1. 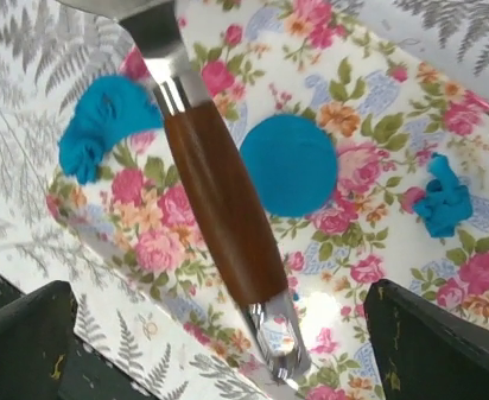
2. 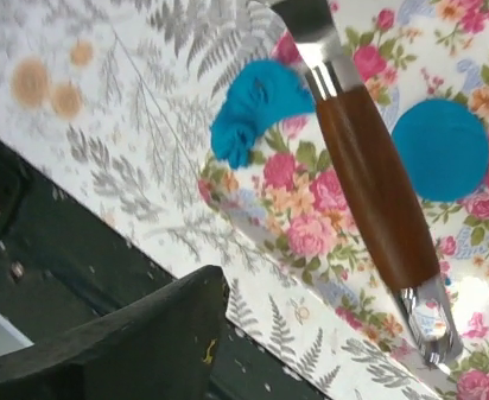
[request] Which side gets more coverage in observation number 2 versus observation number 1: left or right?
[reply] left
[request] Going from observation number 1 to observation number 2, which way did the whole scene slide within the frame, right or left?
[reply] right
